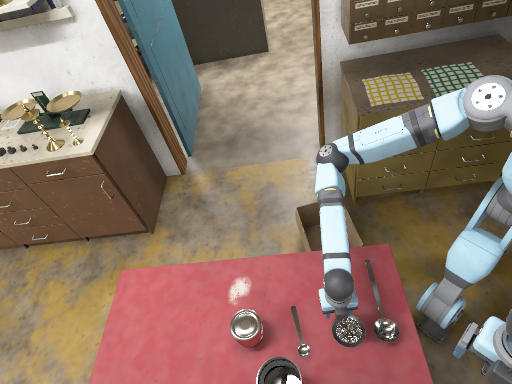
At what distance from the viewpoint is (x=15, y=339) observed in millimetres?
2101

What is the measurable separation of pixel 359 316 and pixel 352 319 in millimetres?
25

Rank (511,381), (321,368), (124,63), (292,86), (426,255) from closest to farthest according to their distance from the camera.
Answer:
(511,381), (321,368), (426,255), (124,63), (292,86)

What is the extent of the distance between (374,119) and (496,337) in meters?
1.451

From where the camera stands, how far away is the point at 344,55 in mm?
2066

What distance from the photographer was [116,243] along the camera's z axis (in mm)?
2468

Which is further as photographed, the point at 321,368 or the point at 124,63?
the point at 124,63

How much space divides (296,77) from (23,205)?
8.804ft

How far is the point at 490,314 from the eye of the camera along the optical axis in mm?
1701

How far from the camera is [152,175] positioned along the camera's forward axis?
101.01 inches

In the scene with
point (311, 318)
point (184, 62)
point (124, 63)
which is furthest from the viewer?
point (184, 62)

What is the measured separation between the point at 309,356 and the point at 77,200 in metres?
1.786

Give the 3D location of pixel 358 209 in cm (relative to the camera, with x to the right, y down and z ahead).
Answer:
(69.5, 11.9, 227.2)

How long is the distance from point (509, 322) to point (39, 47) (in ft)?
8.223

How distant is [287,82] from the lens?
3.484 m

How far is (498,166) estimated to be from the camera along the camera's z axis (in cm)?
203.0

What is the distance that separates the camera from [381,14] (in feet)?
5.389

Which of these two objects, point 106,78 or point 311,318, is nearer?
point 311,318

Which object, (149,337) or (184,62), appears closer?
(149,337)

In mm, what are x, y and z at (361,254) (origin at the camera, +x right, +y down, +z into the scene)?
(370, 219, 1175)

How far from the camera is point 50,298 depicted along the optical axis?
225.5cm

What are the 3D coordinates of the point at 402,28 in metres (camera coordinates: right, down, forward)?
(0.738, -0.823, 1.687)

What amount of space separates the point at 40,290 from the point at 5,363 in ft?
1.520
